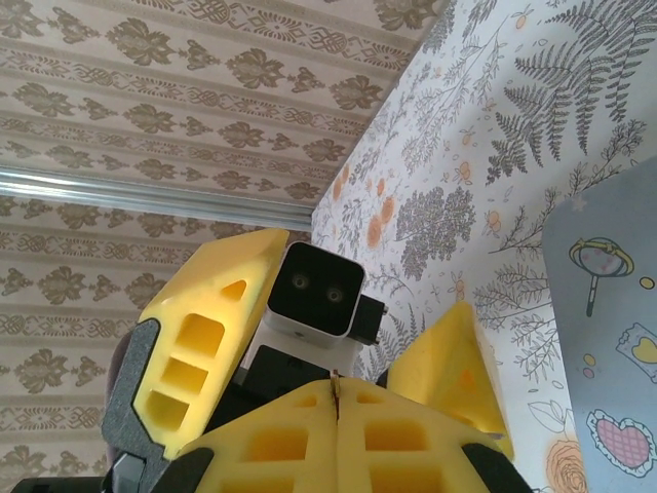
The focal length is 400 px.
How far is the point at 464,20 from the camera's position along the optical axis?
350 millimetres

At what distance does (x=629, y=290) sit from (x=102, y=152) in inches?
29.33

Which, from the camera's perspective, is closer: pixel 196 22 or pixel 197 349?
pixel 197 349

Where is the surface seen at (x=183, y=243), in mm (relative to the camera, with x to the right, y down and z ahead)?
(-289, -4, 780)

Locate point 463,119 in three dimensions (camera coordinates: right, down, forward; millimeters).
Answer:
(112, -107, 338)

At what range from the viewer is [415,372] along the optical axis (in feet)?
0.399

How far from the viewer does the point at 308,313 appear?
0.188 m

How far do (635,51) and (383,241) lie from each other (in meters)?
0.294

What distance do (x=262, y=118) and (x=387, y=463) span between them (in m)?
0.592

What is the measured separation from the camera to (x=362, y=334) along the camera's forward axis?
0.189 metres

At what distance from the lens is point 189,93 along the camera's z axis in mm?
546

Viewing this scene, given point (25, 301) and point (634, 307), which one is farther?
point (25, 301)

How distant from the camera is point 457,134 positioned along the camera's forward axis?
1.129 feet

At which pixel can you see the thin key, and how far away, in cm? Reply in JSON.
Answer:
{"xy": [337, 382], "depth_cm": 8.6}

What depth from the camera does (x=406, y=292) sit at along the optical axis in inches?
15.78

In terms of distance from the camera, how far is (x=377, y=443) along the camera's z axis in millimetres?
72

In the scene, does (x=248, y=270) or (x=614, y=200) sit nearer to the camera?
(x=248, y=270)

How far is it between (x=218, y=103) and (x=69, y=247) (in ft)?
1.316
